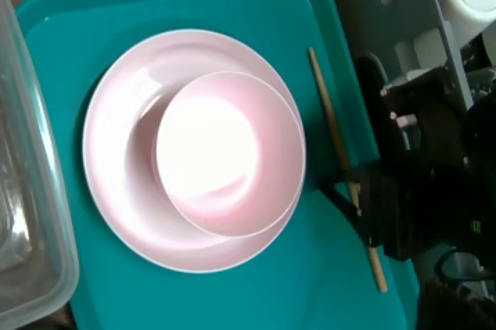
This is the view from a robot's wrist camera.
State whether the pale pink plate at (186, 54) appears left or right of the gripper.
left
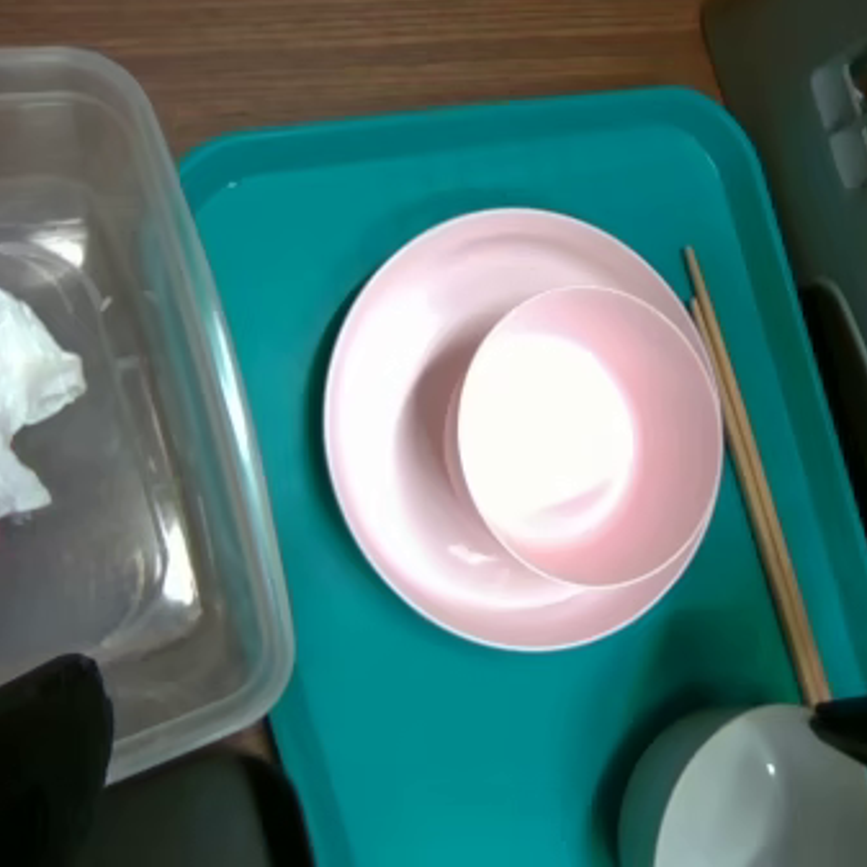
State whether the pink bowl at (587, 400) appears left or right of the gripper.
right
